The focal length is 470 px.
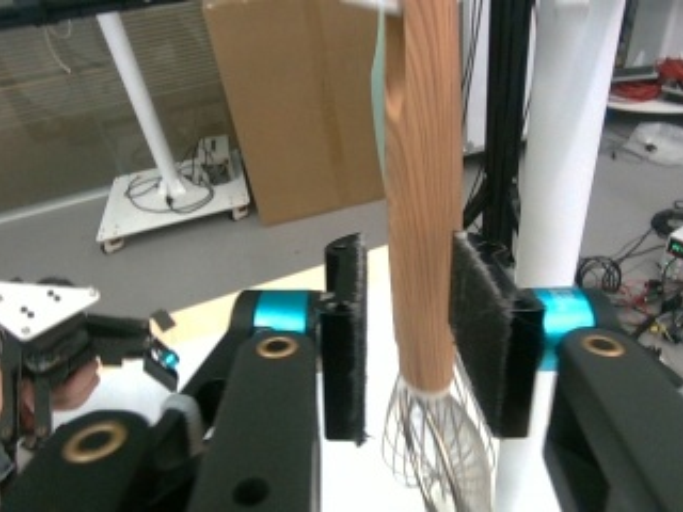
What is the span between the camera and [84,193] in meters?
2.548

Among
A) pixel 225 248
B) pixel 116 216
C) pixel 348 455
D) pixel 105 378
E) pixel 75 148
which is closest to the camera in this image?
pixel 348 455

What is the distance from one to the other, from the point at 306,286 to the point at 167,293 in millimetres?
1236

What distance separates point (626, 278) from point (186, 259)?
164.6 cm

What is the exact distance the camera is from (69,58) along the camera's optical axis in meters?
2.205

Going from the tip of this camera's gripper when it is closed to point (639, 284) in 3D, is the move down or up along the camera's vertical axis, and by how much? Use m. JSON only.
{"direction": "down", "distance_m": 0.088}

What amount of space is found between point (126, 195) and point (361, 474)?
2.233 m

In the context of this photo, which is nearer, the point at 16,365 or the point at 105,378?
the point at 16,365

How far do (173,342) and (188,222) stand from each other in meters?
1.621

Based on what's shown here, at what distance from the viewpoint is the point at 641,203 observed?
1809 millimetres

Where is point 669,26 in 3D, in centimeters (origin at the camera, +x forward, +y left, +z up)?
(224.3, -165.1, 115.8)

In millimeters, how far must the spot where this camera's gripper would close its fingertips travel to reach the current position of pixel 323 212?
1985

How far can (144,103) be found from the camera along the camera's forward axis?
199.8 centimetres

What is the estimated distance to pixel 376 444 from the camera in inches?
18.17

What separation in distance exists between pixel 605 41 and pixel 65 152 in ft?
9.113

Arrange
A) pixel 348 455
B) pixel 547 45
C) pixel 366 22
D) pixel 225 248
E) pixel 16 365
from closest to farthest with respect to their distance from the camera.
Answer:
pixel 547 45
pixel 16 365
pixel 348 455
pixel 366 22
pixel 225 248

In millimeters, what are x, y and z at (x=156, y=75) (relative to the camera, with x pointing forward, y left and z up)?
(2253, 882, 864)

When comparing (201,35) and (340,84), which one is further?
(201,35)

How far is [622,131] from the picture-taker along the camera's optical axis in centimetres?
231.9

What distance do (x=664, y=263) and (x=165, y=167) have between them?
2042 mm

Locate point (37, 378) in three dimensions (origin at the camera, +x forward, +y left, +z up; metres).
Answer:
(0.385, 0.246, -0.099)

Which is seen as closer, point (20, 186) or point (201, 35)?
point (201, 35)

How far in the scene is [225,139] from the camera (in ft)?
7.887

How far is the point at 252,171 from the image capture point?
75.65 inches

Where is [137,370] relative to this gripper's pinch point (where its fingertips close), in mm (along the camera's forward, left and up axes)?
(487, 272, -138)

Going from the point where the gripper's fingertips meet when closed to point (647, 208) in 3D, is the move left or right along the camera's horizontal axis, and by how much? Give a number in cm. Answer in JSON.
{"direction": "right", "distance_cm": 120.1}

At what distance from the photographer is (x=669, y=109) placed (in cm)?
215.9
